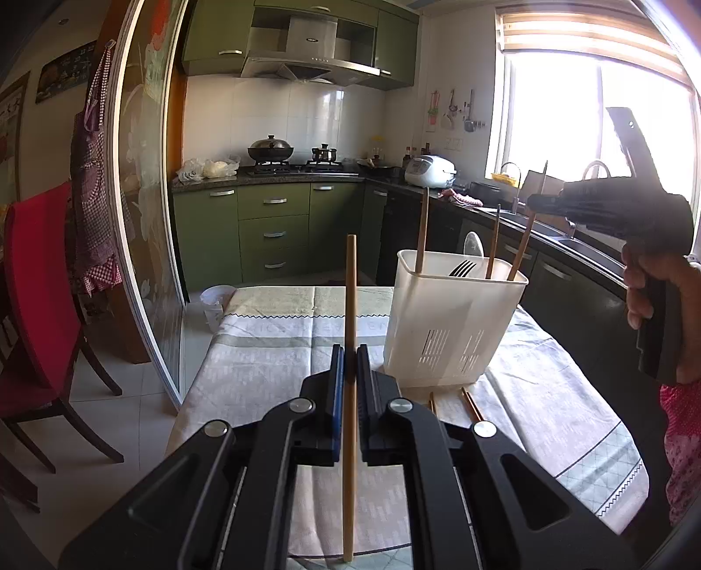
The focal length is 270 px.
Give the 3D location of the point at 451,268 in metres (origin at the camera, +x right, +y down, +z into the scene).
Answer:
(0.117, -0.021, 0.291)

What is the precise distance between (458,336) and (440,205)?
1083 millimetres

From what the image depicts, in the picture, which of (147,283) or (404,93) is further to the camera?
(404,93)

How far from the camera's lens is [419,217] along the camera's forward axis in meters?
1.363

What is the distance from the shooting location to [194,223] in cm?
139.1

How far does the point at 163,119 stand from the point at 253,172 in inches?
30.26

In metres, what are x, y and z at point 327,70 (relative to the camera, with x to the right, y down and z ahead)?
(-0.143, -1.521, 1.438)

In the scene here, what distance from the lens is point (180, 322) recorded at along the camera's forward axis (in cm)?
132.6

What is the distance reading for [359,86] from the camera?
6.158ft

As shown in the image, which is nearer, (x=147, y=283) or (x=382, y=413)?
(x=382, y=413)

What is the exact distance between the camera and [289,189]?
5.154 ft

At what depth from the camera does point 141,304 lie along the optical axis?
65.7 centimetres

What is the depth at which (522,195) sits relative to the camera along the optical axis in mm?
1233

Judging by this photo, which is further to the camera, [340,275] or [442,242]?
[340,275]

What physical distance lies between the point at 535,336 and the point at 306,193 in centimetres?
153.2

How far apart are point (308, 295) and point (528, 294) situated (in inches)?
33.27

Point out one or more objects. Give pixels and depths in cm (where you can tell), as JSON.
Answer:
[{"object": "pale patterned cloth", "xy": [262, 350], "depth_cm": 35.1}, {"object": "fork", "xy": [463, 266], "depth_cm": 28.6}, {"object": "glass sliding door", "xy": [145, 219]}, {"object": "wooden chopstick", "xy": [350, 307], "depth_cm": 13.8}, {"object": "red chair", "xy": [39, 307]}, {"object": "white utensil holder", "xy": [451, 324], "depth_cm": 26.2}]

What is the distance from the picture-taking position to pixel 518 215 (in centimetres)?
122.1
